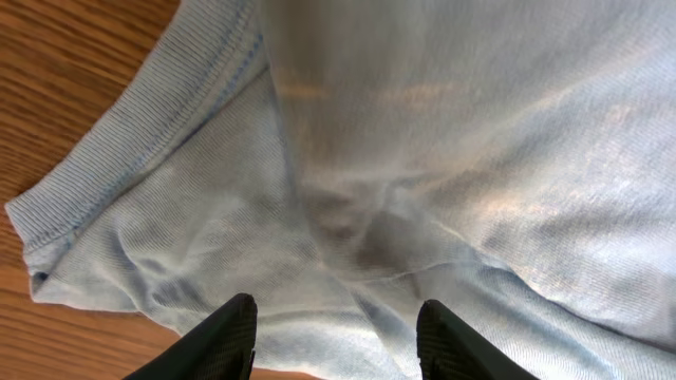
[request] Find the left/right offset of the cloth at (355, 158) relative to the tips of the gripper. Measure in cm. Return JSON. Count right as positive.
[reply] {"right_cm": 0.6}
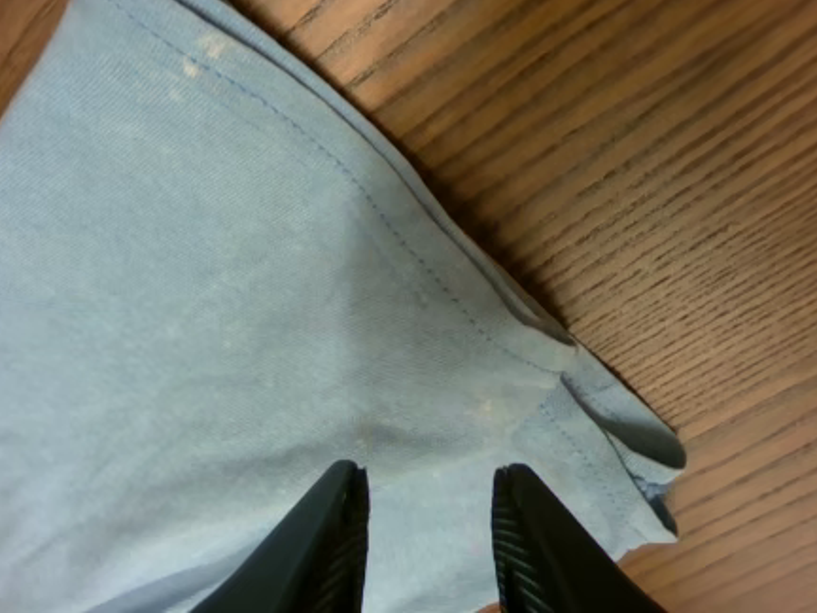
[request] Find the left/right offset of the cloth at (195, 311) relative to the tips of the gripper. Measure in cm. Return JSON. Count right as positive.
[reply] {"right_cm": -6.7}
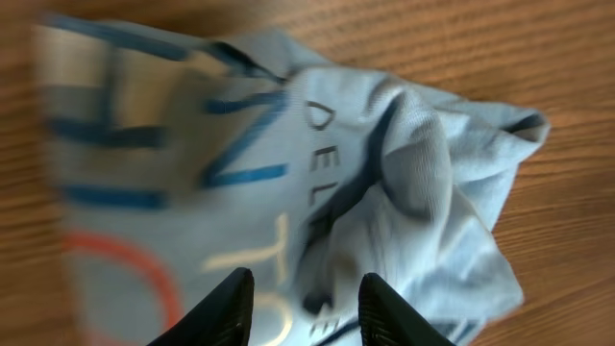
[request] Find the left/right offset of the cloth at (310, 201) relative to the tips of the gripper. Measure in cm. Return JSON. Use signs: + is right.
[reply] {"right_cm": 0.2}
